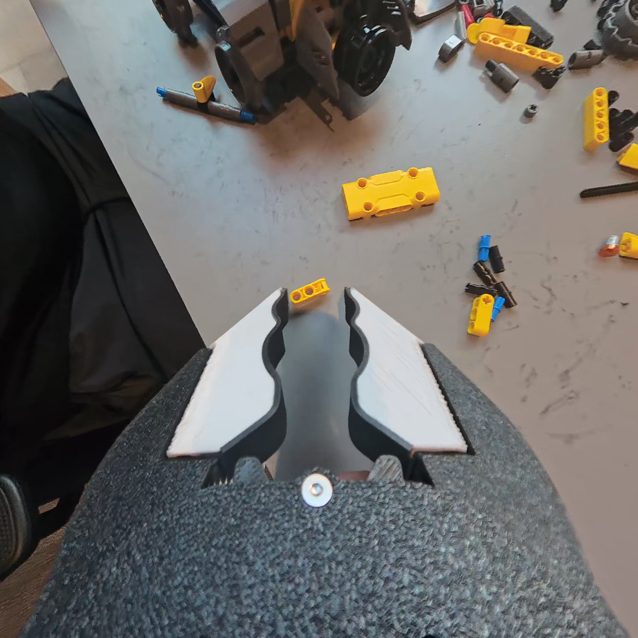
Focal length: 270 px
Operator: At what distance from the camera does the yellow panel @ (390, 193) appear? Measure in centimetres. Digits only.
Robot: 16.4
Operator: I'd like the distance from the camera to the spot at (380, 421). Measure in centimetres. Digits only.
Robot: 6.9
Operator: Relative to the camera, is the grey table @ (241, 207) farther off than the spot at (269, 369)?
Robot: yes
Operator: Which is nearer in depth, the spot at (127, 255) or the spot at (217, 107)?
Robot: spot at (217, 107)
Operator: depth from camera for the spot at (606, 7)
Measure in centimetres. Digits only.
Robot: 18.4
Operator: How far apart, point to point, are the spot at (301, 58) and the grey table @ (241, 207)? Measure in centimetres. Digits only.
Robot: 9.2
